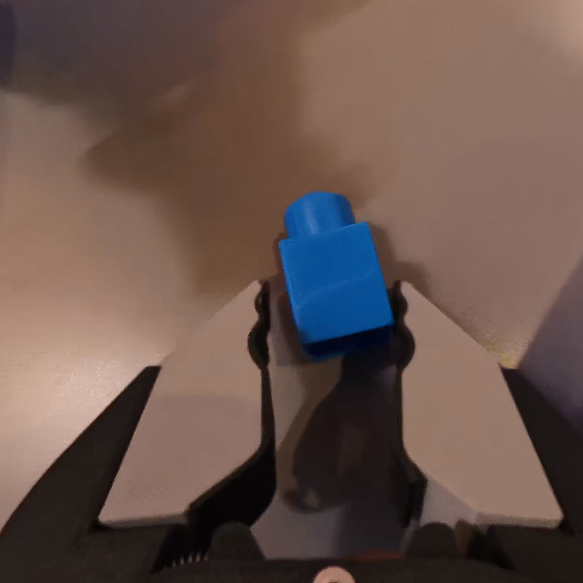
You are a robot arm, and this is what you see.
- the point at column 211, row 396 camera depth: 8.5 centimeters
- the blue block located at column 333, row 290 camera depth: 12.7 centimeters
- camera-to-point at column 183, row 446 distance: 7.3 centimeters
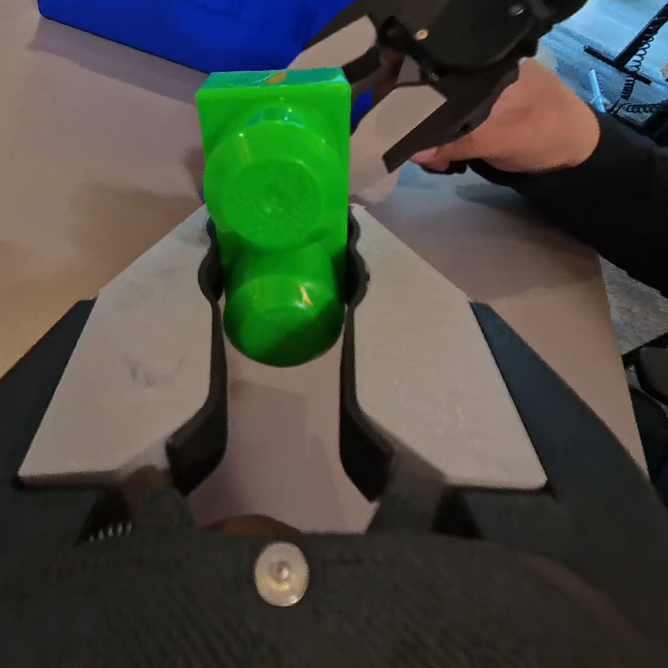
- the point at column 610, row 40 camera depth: 381.3 centimeters
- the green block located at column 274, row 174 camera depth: 7.8 centimeters
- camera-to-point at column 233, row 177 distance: 7.8 centimeters
